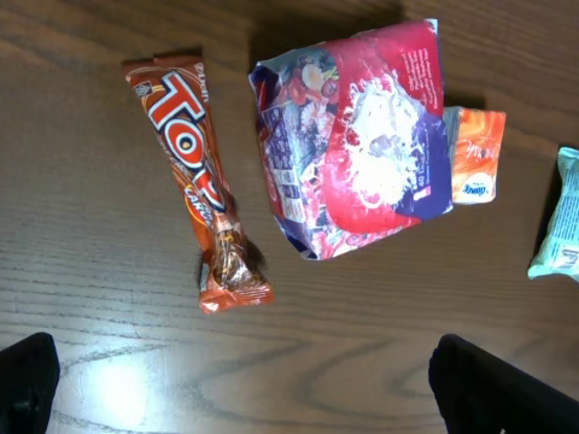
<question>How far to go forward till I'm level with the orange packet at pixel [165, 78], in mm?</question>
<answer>176</answer>
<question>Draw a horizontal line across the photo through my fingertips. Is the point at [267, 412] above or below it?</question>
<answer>below</answer>
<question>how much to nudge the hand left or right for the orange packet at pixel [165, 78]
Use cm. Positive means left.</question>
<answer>4.6</answer>
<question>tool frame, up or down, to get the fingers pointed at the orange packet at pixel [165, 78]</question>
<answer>up</answer>
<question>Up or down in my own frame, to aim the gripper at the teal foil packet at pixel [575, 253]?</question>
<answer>down</answer>
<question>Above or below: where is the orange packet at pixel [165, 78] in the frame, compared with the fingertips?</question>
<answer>above</answer>
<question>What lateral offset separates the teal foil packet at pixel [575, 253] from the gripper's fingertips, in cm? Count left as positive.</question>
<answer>-32.4</answer>
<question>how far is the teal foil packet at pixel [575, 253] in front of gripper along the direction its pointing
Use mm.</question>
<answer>255</answer>
